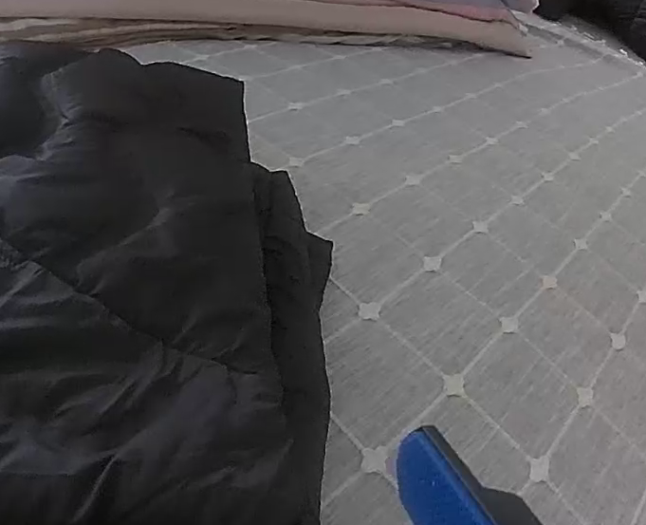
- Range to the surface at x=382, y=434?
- About 34.6 centimetres.
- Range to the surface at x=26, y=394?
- About 19.8 centimetres.
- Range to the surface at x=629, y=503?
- About 34.9 centimetres.
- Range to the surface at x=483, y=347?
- About 42.1 centimetres.
